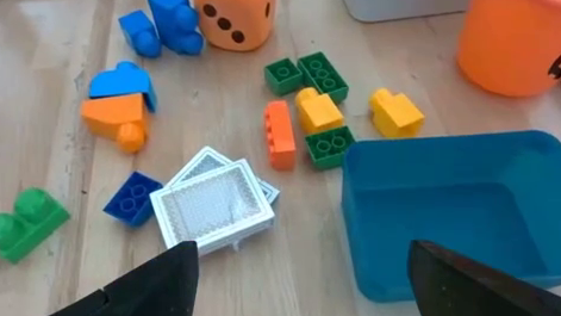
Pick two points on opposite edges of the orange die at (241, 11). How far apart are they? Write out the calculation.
Actual size ≈ 9.1 cm
Opposite edges: (198, 11), (274, 11)
Size in pixels = 274 − 198 = 76 px
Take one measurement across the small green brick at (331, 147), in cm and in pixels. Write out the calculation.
Actual size ≈ 3.8 cm
Opposite edges: (327, 131), (337, 166)
Size in pixels = √((337 − 327)² + (166 − 131)²) = 36 px
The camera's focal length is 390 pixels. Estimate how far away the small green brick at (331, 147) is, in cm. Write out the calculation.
Distance = focal length × actual size / size in pixels = 390 × 3.8 / 36 = 41.2 cm
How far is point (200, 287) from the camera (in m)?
0.33
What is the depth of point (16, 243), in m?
0.33
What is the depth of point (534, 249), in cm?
33.8
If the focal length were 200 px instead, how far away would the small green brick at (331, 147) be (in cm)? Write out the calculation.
Distance = focal length × actual size / size in pixels = 200 × 3.8 / 36 = 21.1 cm
